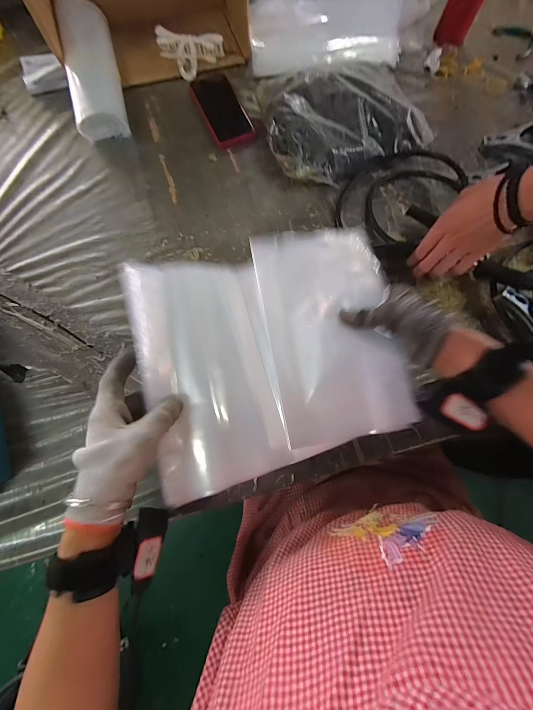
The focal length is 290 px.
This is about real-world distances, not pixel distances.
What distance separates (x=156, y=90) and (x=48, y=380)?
1.902 feet

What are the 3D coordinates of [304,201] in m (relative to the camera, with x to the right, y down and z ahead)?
(0.065, -0.263, 0.496)

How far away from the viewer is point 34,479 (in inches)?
14.44

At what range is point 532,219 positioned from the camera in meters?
0.339

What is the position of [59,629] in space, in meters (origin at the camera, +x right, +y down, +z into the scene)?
(-0.161, 0.214, 0.225)

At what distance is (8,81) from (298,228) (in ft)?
2.135

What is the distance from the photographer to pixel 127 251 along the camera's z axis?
46.4 centimetres

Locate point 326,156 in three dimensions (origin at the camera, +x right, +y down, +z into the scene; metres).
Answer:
(0.098, -0.324, 0.473)

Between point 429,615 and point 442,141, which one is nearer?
point 429,615

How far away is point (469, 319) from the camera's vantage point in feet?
1.452

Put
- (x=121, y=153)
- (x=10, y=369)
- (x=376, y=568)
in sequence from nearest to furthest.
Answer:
(x=376, y=568)
(x=10, y=369)
(x=121, y=153)

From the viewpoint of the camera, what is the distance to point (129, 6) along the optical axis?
1.838ft

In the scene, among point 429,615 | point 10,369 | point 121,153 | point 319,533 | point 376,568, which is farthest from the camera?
point 121,153

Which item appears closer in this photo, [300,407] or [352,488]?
[300,407]

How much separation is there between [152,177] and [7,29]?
51.0 cm

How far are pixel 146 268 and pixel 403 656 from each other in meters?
0.389

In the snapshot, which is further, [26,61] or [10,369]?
[26,61]

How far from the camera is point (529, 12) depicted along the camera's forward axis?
661 mm

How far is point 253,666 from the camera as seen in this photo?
0.631 ft

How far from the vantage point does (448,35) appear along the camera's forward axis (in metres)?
0.601

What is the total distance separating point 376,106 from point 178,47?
40.8 centimetres

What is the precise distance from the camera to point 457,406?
279 mm

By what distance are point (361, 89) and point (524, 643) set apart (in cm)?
67.1
